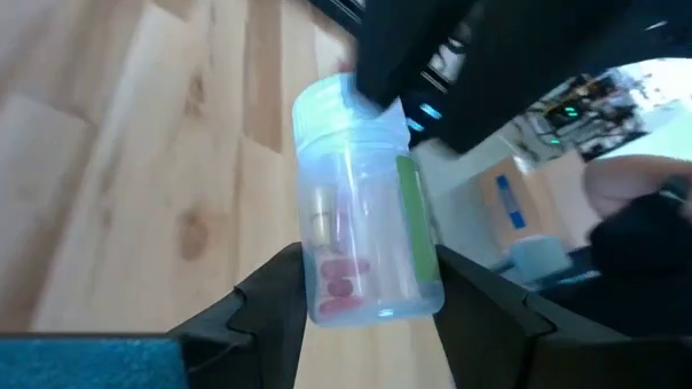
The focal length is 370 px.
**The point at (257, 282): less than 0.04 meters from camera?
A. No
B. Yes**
A. No

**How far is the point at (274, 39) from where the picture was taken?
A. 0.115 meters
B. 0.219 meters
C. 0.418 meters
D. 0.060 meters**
C. 0.418 meters

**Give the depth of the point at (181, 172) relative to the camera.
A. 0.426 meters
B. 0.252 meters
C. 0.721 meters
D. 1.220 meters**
B. 0.252 meters

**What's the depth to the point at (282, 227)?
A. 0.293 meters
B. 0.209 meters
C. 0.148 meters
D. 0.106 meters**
A. 0.293 meters

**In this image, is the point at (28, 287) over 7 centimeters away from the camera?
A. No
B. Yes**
B. Yes

